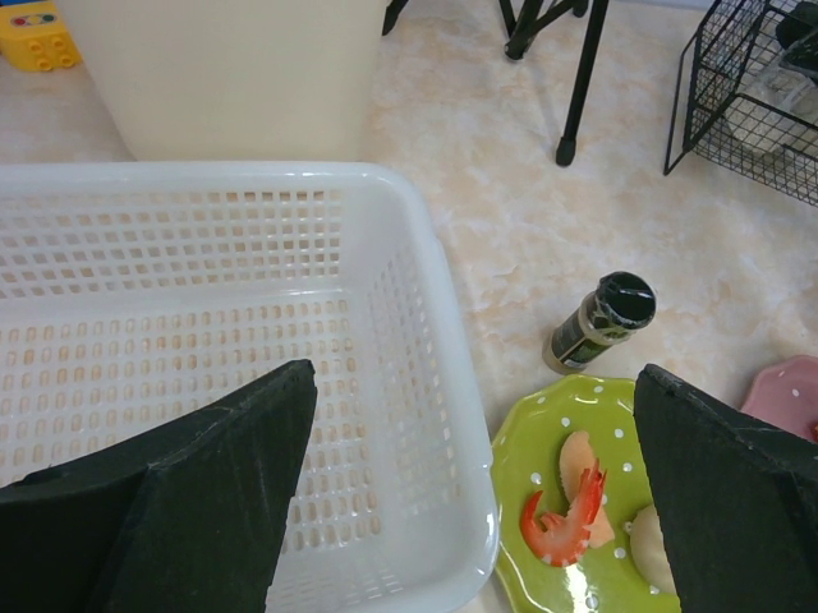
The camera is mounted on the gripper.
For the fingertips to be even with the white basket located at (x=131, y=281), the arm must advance 16.6 cm.
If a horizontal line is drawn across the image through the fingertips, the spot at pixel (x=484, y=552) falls below it.
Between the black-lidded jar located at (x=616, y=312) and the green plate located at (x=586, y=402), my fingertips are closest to the black-lidded jar.
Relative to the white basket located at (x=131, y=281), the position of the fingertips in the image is lower.
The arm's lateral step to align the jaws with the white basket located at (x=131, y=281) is 22.5 cm to the left.
